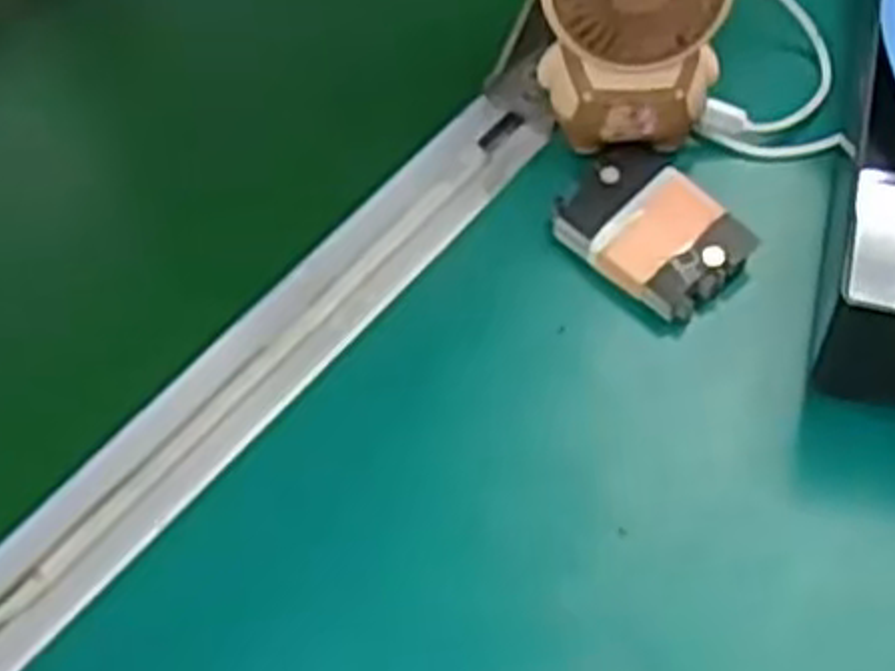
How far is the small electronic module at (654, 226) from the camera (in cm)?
50.1
